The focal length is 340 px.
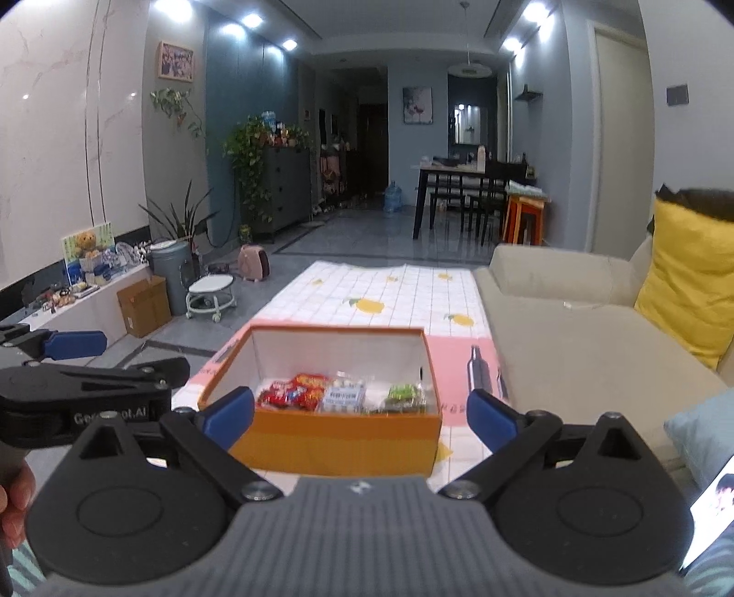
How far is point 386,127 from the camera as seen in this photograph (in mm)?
5248

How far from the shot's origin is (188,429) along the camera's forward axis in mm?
75

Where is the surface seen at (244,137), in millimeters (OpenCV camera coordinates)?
(-1085, -1592, 2739)

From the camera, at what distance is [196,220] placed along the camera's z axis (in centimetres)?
246.8

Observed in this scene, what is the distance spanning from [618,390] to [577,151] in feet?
7.334

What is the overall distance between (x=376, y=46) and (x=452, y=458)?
489.8cm

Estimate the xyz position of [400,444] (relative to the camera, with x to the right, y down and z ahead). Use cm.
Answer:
(4.4, 15.5, 38.0)

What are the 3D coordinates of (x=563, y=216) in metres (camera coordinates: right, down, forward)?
(1.560, -0.733, 2.293)

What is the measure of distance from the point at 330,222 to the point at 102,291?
3.226 meters

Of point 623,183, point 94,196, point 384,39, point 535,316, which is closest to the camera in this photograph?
point 535,316

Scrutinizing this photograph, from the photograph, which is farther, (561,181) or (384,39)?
(384,39)

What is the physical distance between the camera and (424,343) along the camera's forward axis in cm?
52.0

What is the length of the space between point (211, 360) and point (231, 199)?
8.932ft

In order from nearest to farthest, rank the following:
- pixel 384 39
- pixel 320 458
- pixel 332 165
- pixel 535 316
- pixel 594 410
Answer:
1. pixel 320 458
2. pixel 594 410
3. pixel 535 316
4. pixel 384 39
5. pixel 332 165

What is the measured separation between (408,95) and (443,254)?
123.53 inches

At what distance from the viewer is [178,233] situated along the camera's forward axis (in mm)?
2018

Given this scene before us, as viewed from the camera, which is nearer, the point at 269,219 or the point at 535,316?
the point at 535,316

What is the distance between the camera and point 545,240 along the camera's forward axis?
267.6cm

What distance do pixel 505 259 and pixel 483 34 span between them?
4107mm

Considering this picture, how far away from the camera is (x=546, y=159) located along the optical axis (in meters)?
2.581

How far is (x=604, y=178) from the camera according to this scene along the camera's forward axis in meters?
2.000

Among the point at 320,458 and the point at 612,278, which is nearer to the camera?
the point at 320,458

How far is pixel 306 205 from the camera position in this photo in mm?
4077
